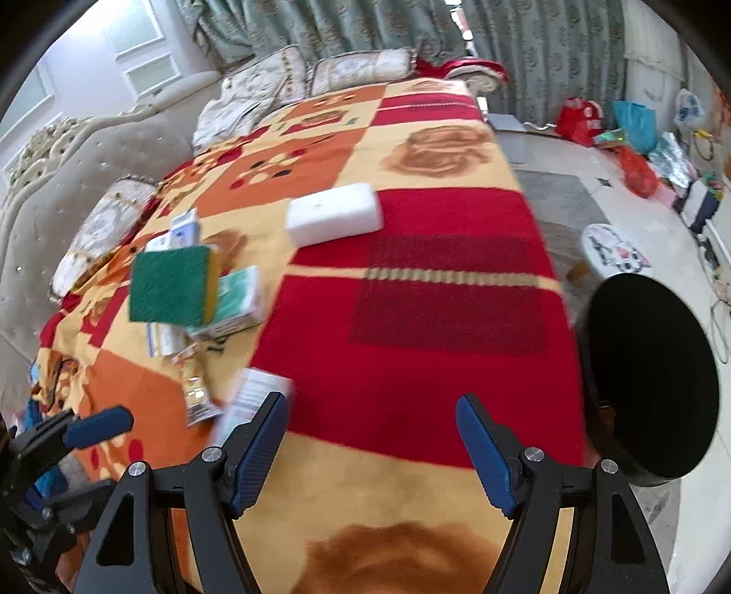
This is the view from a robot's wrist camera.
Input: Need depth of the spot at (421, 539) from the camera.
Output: I'd say 12.1 centimetres.
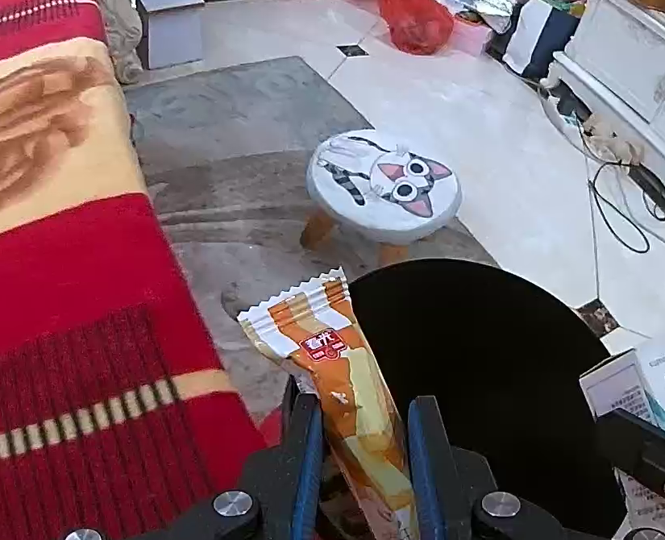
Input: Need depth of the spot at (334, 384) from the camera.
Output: I'd say 11.5 centimetres.
